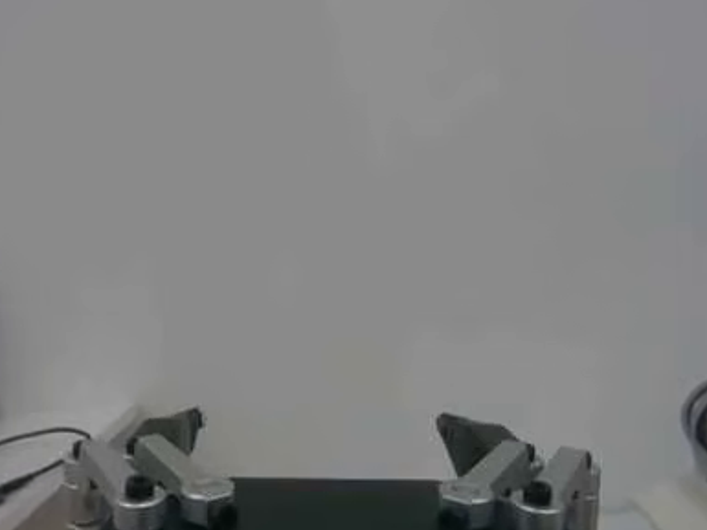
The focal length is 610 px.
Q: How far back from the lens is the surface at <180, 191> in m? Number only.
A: 0.71
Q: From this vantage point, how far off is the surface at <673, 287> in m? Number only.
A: 0.68
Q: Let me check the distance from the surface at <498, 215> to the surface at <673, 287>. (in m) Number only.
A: 0.20
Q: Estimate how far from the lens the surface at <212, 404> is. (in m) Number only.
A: 0.72
